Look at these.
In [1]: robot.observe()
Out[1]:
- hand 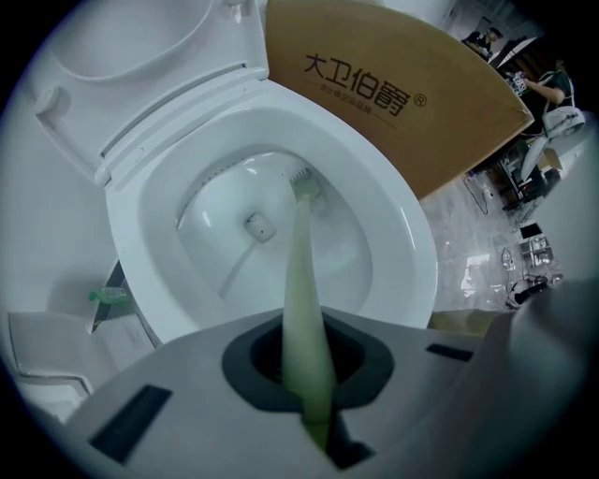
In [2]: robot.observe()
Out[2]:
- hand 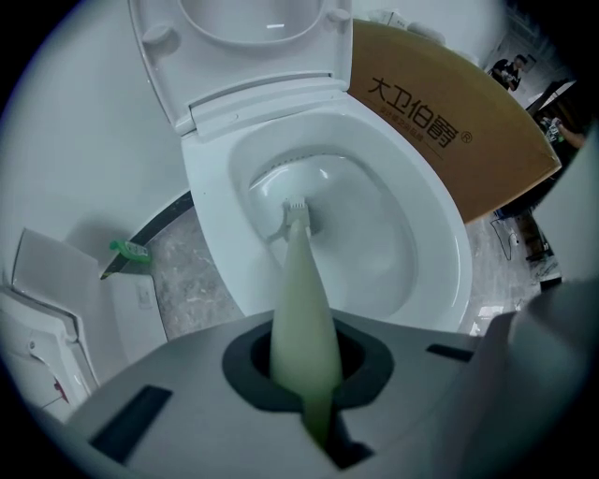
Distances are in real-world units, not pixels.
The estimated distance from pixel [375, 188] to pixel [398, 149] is 104 millimetres.
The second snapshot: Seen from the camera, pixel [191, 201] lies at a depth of 562 millimetres.
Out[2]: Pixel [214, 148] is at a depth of 165 millimetres.
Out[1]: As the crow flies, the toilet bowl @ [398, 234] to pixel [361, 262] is 89 millimetres.
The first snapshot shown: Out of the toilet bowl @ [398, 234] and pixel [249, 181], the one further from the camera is pixel [249, 181].
